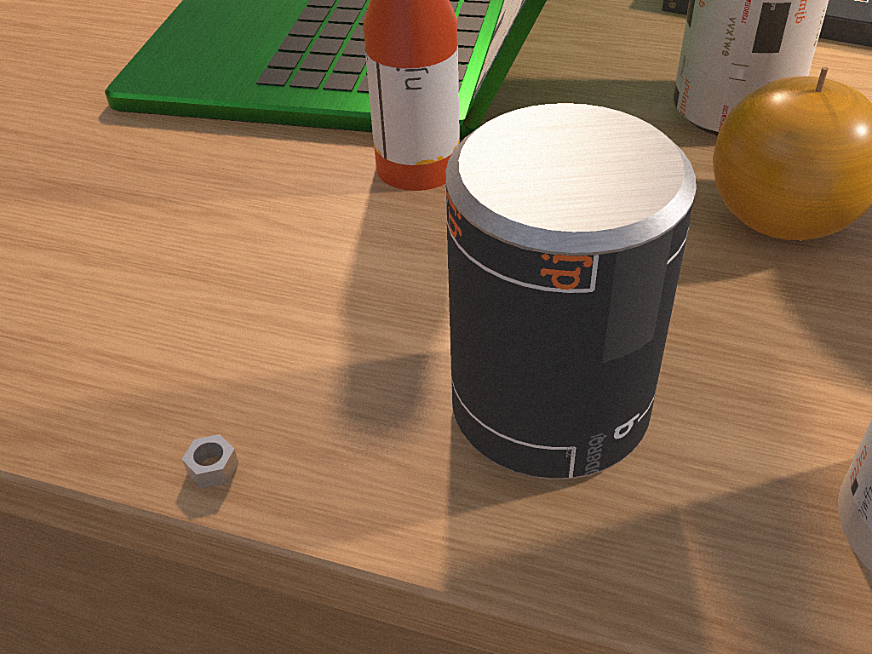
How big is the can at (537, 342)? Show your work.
Physical size ~ 12.5 cm
Edge pixels: (512, 471), (586, 105)
Size in pixels = sqrt((586 - 512)**2 + (471 - 105)**2) = 373 px
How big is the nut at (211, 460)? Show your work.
Physical size ~ 1.8 cm
Edge pixels: (185, 466), (236, 456)
Size in pixels = sqrt((236 - 185)**2 + (466 - 456)**2) = 52 px
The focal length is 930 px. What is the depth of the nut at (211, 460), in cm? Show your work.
Depth = focal length * physical size / size in pixels = 930 * 1.8 / 52 = 32.2 cm
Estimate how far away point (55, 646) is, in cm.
101.1
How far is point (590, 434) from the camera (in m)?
0.31
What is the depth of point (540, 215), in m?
0.26
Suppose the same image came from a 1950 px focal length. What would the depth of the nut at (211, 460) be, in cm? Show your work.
Depth = focal length * physical size / size in pixels = 1950 * 1.8 / 52 = 67.5 cm
